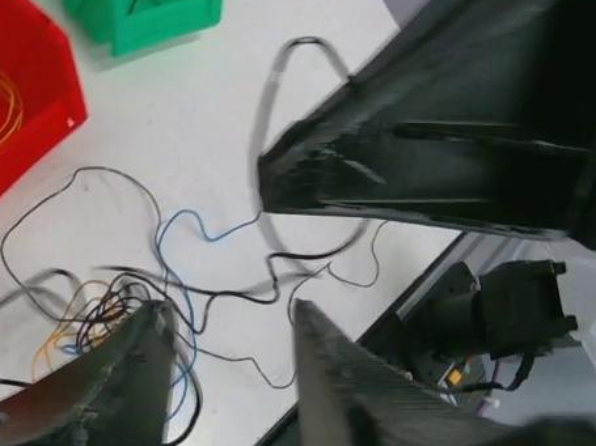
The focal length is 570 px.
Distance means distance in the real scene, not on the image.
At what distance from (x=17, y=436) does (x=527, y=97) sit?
142 millimetres

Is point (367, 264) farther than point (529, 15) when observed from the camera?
Yes

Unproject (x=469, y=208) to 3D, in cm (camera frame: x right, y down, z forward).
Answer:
(4.6, -0.4, 16.1)

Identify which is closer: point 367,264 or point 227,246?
point 227,246

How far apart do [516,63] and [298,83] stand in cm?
46.6

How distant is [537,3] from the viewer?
0.450 feet

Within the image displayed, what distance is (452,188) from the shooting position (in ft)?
0.523

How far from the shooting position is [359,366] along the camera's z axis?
0.097 metres

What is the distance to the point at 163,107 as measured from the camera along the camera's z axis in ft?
1.560

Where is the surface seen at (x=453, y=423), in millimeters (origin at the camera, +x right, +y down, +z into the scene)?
(17, 22, 64)

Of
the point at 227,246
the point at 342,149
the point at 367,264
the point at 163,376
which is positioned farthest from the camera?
the point at 367,264

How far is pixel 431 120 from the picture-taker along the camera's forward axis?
148 mm

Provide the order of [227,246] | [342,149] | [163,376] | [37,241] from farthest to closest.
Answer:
[227,246], [37,241], [342,149], [163,376]

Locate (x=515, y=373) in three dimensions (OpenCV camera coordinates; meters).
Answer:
(0.209, 0.147, 0.569)

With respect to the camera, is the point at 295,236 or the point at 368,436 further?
the point at 295,236

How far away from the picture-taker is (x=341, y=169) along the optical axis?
0.146 metres

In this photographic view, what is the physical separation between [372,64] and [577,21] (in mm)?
49

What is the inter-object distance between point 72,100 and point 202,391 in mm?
229

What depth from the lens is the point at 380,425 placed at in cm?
6.9

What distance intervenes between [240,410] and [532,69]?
35.4 cm

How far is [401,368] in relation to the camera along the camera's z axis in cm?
56.1

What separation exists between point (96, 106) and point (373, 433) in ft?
1.381

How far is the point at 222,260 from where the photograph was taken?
46.6 cm
